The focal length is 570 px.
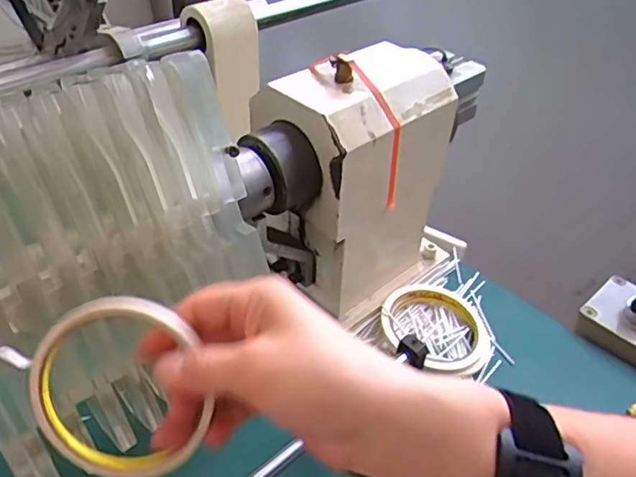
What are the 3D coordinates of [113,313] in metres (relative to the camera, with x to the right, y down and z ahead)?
(-0.094, 0.035, 0.262)

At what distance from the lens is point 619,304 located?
0.526 meters

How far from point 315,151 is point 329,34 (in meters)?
0.832

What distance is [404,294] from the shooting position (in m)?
0.524

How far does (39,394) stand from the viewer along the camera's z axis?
0.271 m

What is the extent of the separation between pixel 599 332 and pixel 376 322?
0.681ft

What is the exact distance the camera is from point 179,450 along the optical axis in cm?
27.0

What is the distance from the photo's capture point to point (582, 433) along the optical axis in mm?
239

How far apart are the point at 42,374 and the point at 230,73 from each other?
0.324 metres

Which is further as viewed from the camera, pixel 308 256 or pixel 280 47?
pixel 280 47

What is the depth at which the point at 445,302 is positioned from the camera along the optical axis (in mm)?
529

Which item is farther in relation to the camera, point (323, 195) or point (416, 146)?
point (416, 146)

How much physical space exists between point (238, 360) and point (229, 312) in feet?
0.106

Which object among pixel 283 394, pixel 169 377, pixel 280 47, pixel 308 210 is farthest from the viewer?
pixel 280 47

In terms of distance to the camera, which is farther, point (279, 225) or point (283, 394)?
point (279, 225)

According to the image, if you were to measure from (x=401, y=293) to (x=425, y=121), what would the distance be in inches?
6.14

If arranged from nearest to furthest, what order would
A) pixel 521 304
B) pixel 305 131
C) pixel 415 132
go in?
pixel 305 131 → pixel 415 132 → pixel 521 304

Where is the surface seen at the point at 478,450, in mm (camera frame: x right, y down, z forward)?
(64, 84, 225)

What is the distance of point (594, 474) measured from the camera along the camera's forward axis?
22.8cm

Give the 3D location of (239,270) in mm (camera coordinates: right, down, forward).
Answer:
(-48, 19, 346)

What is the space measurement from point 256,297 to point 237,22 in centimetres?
32.3

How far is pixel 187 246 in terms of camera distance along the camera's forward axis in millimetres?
337

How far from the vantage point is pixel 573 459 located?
0.231 meters
